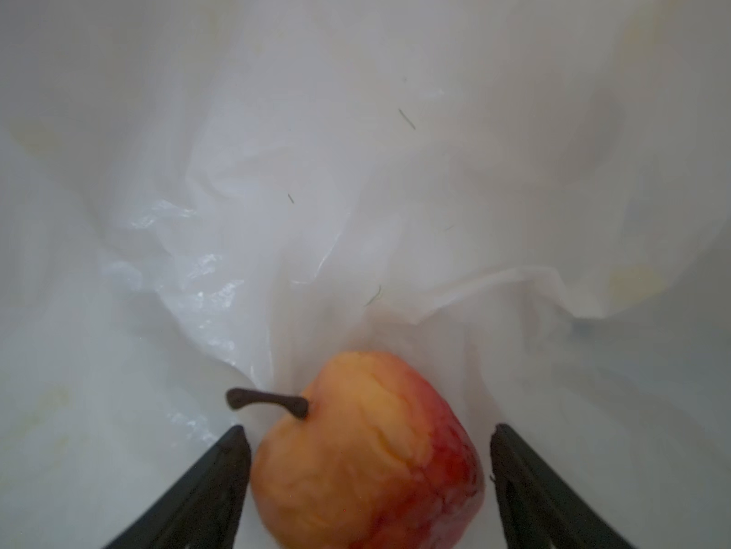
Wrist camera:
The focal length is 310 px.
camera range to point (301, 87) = 115 mm
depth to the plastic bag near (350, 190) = 113 mm
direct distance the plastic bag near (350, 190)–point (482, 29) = 83 mm
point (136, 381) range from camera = 109 mm
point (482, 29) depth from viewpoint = 122 mm
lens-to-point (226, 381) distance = 110 mm
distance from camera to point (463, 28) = 121 mm
